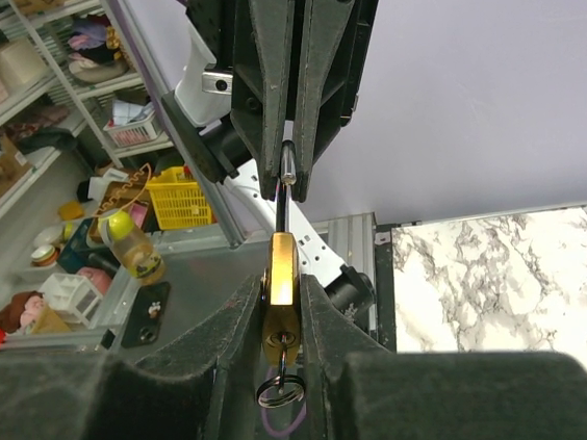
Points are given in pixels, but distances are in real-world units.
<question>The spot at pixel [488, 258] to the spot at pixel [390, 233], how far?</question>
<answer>0.185m</answer>
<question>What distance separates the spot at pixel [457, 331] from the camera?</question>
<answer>Around 0.601m.</answer>
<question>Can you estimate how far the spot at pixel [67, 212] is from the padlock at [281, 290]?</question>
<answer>Close to 2.826m.</answer>
